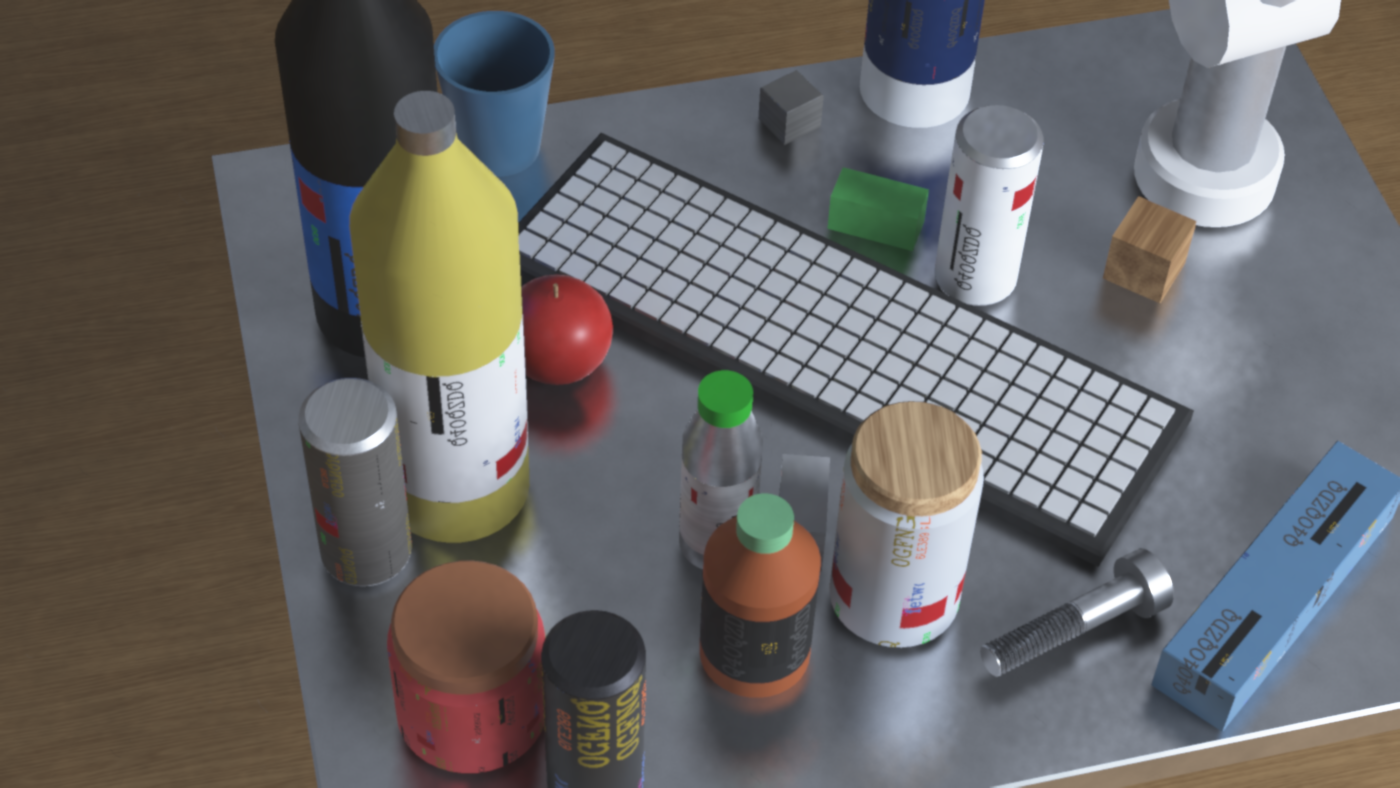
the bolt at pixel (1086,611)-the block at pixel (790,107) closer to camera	The bolt.
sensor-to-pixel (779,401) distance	1.50 m.
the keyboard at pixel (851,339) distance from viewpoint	1.52 m.
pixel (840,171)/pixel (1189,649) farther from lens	Pixel (840,171).
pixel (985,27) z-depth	2.63 m.
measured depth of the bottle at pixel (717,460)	1.35 m.
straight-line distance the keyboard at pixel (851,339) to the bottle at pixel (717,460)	0.20 m.
